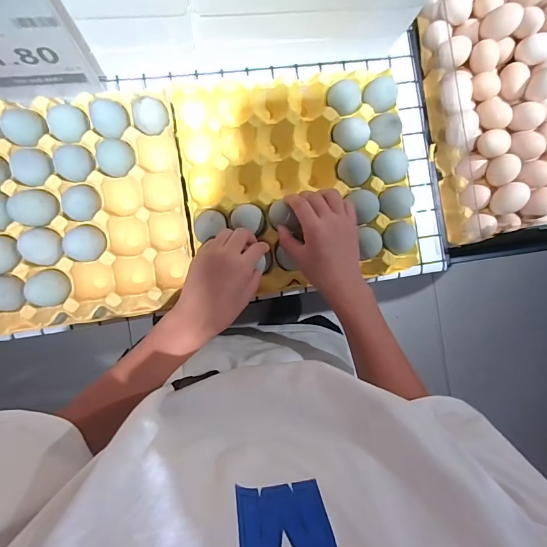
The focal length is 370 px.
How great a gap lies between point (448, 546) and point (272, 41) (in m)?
0.57

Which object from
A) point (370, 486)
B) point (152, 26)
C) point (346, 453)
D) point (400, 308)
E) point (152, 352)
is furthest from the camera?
point (400, 308)

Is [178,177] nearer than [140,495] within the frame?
No

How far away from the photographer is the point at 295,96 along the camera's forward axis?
50.1 centimetres

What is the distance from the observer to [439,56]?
1.908 feet

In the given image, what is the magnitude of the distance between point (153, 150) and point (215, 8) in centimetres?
17.9

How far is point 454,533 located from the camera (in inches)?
7.59

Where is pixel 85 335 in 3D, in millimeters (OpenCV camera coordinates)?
(-647, 214, 1268)

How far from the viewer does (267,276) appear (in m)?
0.47

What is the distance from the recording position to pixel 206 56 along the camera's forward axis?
0.53 m

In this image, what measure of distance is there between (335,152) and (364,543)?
1.368 ft

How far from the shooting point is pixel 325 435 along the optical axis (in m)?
0.28

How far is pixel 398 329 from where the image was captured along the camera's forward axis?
1.55 m

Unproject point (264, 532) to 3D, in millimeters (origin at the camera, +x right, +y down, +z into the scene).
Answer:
(-5, 139, 197)

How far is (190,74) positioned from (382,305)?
48.28 inches

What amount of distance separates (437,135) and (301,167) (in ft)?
0.91

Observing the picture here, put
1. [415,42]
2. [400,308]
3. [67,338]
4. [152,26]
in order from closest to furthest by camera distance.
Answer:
[152,26], [415,42], [67,338], [400,308]

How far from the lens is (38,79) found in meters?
0.47

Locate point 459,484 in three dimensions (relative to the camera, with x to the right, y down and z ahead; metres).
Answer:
(0.108, 0.123, 0.214)

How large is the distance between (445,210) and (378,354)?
32.0 cm

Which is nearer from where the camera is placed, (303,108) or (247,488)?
(247,488)

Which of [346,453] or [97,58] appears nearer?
[346,453]

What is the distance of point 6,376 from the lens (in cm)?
124.6
